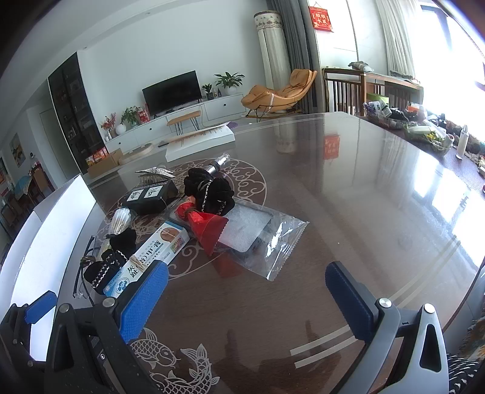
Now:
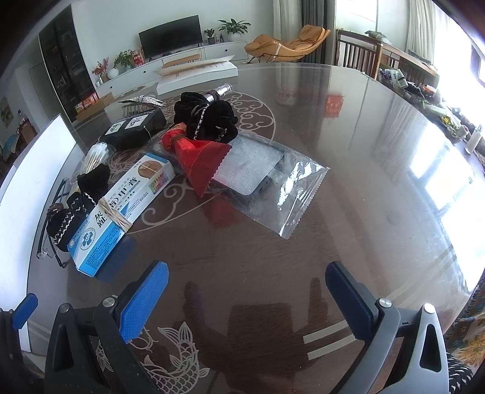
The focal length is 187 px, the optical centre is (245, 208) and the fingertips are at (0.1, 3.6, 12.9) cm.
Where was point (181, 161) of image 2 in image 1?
[194, 229]
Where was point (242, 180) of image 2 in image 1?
[240, 241]
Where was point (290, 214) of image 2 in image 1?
[275, 263]
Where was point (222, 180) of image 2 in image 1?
[225, 242]
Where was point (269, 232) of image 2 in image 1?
[261, 277]
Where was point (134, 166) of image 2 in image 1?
[156, 231]
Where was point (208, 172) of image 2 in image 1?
[214, 238]
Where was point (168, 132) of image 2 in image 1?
[182, 205]
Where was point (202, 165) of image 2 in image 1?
[209, 233]
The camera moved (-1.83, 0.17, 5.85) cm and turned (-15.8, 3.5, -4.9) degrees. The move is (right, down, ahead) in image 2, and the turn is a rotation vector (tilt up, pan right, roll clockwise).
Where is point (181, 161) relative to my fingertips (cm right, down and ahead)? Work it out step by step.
Match in image 1: (194, 229)
Lens distortion: too large to triangulate
Depth by eye ≈ 15.0 cm
Right of the camera ≈ -5.5 cm
Down from the camera ≈ -4.0 cm
Offset = (right, down, depth) − fingertips = (-5.5, -4.0, 15.0) − (0.1, 3.6, 12.9) = (-5.6, -7.6, 2.1) cm
Would closing now pinch that exact spot? no
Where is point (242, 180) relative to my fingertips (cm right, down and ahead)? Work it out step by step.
Match in image 1: (240, 241)
Lens distortion: small
With the camera's turn undone = (240, 241) rotated by (15.8, -3.5, 4.9) degrees = (228, 188)
Disparity in x = 228 − 242 = -14 px
Pixels from centre = 228 − 245 = -17 px
Depth = (focal length × move right − pixels from centre × move ahead) / disparity = (187 × (-1.83) − (-17) × 5.85) / (-14) = (-342.21 − (-99.45)) / (-14) = -242.76 / (-14) = 17.3 cm
Right of the camera = (x − centre x) × depth / focal length = (242 − 245) × 17.3 / 187 = -0.3 cm
Down from the camera = (y − centre y) × depth / focal length = (180 − 208) × 17.3 / 187 = -2.6 cm
Offset = (right, down, depth) − fingertips = (-0.3, -2.6, 17.3) − (0.1, 3.6, 12.9) = (-0.4, -6.2, 4.4) cm
Would closing now pinch that exact spot? no
